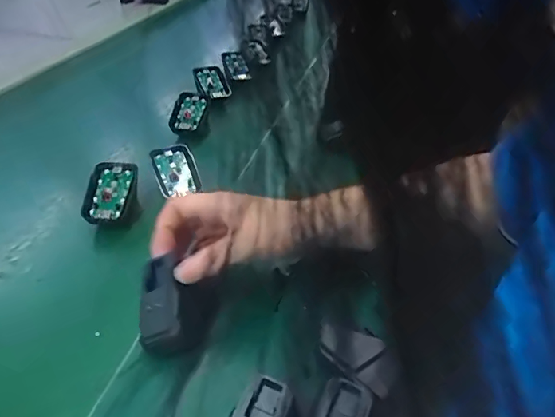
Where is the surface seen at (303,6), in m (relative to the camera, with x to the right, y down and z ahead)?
(0.061, -0.472, 1.056)

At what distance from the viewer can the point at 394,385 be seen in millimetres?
286

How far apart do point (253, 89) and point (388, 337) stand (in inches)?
18.20

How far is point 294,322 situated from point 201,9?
1.051m

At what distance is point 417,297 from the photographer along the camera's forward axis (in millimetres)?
384

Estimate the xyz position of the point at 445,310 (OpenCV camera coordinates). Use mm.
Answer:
(138, 84, 371)

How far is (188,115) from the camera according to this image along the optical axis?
0.591 meters

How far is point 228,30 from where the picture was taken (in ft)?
4.472

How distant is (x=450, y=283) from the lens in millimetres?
382

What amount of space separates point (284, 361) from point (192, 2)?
1.042 metres

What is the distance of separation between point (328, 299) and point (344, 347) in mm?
77

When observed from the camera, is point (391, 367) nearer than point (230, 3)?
Yes

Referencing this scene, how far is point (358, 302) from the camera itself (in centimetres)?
38.8

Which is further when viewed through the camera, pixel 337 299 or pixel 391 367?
pixel 337 299

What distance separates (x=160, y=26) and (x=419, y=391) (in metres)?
0.982

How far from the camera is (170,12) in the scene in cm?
104.6

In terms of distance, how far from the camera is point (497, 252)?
37.8 cm

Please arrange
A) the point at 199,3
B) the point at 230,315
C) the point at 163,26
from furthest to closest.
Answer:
the point at 199,3 > the point at 163,26 > the point at 230,315

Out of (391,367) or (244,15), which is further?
(244,15)

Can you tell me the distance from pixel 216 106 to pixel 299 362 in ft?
1.291

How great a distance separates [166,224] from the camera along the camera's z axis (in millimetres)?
349

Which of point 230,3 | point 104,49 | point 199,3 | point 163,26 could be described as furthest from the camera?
point 230,3

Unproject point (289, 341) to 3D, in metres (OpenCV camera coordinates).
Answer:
(0.010, 0.108, 0.368)
